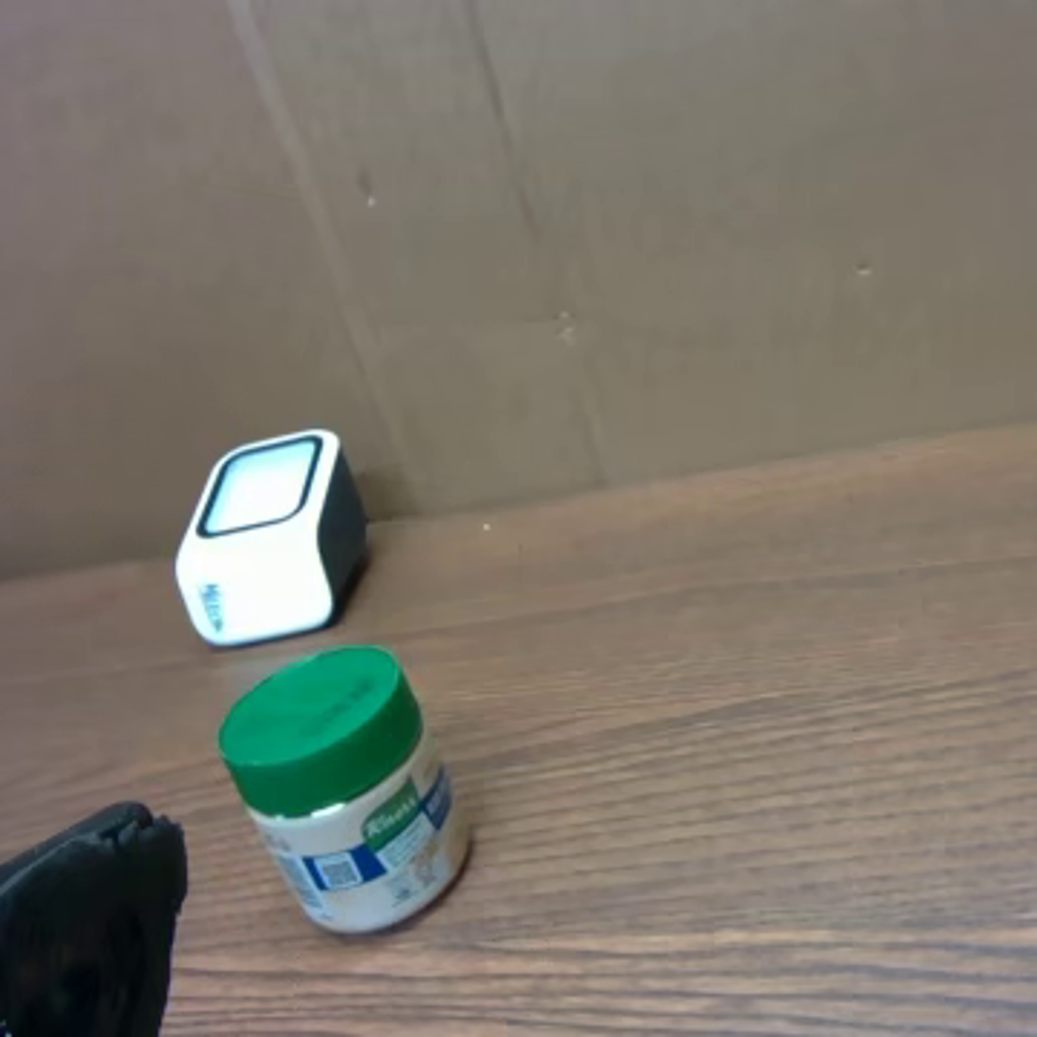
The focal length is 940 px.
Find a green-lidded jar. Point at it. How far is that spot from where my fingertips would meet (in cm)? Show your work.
Where the fingertips would meet: at (658, 857), depth ≈ 9.5 cm
Green-lidded jar: at (326, 747), depth ≈ 30.2 cm
Ahead = object depth - fingertip depth = 30.2 - 9.5 = 20.7 cm
Right of the fingertips ≈ -10.8 cm
Down from the fingertips ≈ 4.1 cm
Distance = √(ahead² + right² + down²) = √(20.7² + (-10.8)² + 4.1²) = 23.7 cm
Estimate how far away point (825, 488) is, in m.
0.57
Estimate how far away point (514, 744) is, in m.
0.42
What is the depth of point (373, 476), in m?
0.69
